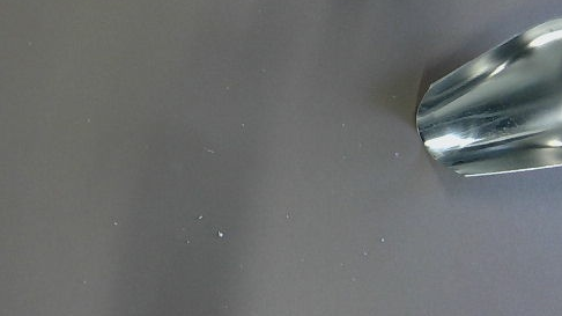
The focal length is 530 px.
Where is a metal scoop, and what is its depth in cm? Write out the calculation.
Location: (510, 110)
Edge pixels: (500, 45), (515, 171)
Size in pixels = √((515 − 500)² + (171 − 45)²) = 127 px
True size ≈ 8.9 cm
Depth = focal length × true size ÷ size in pixels = 530 × 8.9 ÷ 127 = 37.1 cm
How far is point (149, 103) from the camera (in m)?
0.417
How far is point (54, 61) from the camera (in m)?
0.427
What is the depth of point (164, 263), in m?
0.404
